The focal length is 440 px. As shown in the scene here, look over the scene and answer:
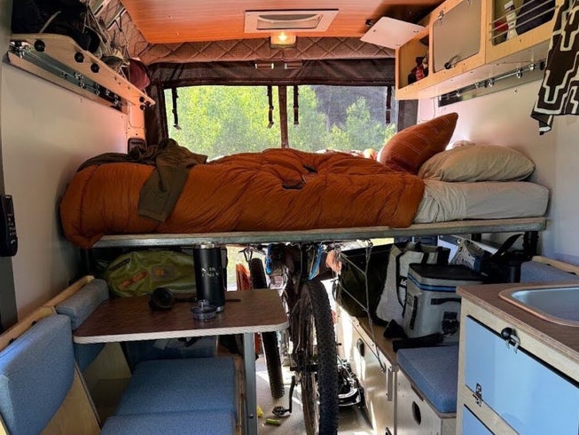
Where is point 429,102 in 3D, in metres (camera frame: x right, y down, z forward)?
(1.05, -0.86, 3.27)

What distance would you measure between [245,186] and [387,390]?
1132mm

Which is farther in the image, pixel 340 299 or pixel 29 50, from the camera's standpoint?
pixel 340 299

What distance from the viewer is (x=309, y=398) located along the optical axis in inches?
86.2

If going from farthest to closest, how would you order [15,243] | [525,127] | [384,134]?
[384,134], [525,127], [15,243]

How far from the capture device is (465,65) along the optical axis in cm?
216

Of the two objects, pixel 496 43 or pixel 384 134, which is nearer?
pixel 496 43

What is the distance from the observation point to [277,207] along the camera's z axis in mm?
1863

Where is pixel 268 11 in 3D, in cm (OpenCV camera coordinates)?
(-12, -119, 255)

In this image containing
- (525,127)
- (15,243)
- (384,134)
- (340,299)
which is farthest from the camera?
(384,134)

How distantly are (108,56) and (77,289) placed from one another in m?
1.02

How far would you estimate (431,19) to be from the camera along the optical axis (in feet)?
8.66

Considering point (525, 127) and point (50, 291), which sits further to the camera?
point (525, 127)

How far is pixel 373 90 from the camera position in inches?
135

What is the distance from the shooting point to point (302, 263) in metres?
2.38

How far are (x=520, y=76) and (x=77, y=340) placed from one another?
2242 mm

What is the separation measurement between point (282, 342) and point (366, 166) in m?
1.33

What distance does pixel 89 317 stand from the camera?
5.56 feet

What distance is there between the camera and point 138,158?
2.06 m

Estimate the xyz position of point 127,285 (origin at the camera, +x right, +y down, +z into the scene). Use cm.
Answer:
(-76, 32, 205)

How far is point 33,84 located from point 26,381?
105cm

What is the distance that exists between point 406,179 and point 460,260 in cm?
58

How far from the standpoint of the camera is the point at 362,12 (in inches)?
106
